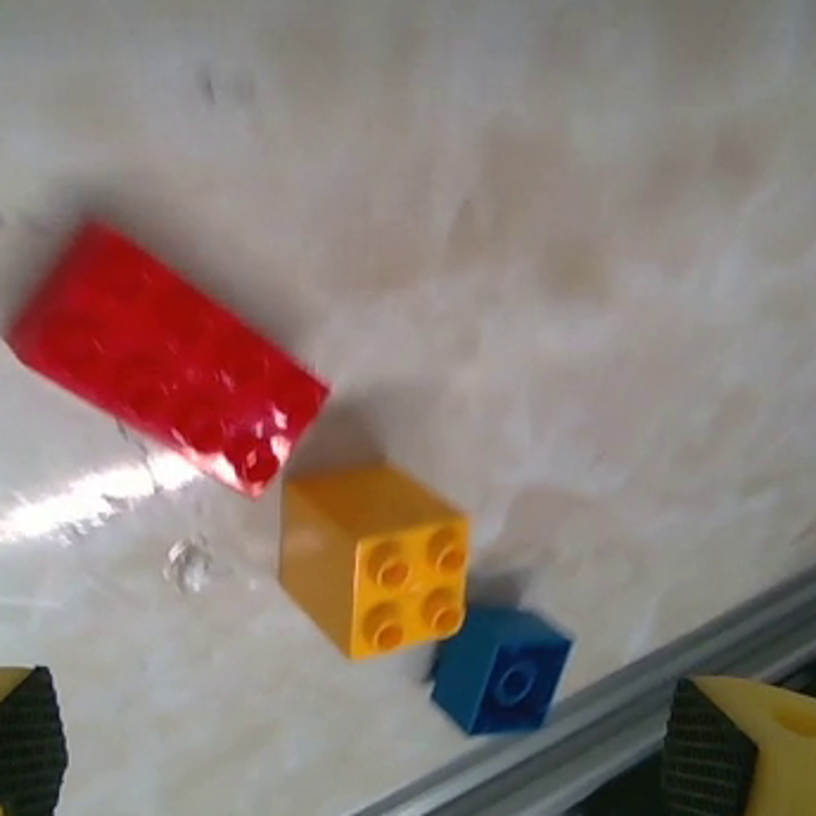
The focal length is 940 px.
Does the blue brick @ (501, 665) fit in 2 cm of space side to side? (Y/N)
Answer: N
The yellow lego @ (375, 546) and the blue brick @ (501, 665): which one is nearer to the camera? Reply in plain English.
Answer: The yellow lego is closest.
